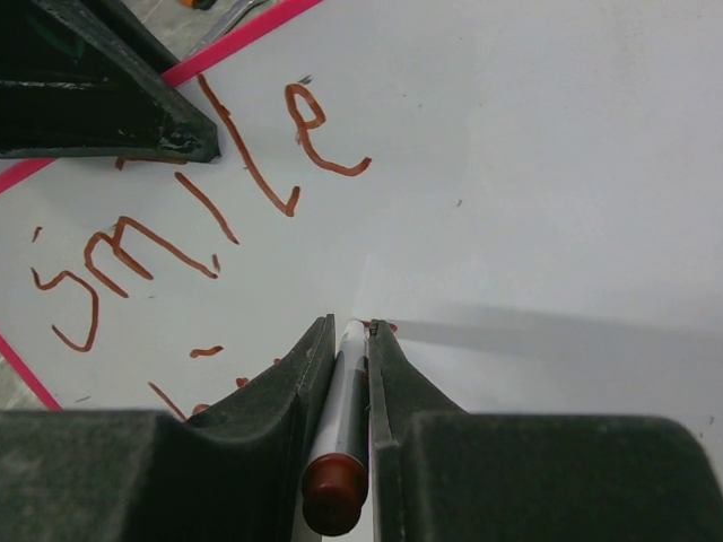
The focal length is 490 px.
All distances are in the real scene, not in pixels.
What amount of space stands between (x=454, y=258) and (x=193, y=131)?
0.104 m

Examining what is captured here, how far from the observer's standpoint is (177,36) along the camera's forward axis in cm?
57.7

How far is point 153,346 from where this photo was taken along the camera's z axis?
0.723 ft

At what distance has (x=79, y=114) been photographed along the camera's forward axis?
0.167m

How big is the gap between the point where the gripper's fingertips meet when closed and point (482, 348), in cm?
7.1

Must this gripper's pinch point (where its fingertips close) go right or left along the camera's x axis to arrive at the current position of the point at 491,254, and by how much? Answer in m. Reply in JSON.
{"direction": "right", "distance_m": 0.051}

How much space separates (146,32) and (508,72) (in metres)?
0.125

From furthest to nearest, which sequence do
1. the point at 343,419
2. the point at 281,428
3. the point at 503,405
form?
the point at 503,405, the point at 343,419, the point at 281,428

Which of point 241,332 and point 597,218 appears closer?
point 597,218

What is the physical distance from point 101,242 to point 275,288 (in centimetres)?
7.5

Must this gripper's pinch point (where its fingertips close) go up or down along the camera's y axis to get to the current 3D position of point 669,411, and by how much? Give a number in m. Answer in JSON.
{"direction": "down", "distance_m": 0.039}

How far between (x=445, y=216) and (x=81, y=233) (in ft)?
0.484

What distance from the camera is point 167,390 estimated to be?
22.9 centimetres

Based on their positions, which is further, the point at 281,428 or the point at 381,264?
the point at 381,264

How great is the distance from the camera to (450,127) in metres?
0.167

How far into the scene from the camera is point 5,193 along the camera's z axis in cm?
20.0

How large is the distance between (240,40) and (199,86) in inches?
0.87

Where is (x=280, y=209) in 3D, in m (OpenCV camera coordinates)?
(-0.031, -0.023, 0.187)

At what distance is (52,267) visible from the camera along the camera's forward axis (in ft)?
0.692

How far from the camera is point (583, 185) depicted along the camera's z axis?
16.7 cm

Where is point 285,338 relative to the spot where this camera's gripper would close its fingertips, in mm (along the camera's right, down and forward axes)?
(-30, 10, 59)

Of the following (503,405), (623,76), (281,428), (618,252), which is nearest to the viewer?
(281,428)

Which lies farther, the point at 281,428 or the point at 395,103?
the point at 395,103

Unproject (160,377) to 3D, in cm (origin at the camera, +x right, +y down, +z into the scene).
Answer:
(-9.2, 4.9, 22.7)

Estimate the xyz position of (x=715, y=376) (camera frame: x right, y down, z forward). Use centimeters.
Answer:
(13.8, 4.1, 18.6)

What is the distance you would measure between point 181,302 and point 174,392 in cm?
4.9

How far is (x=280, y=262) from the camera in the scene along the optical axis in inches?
7.69
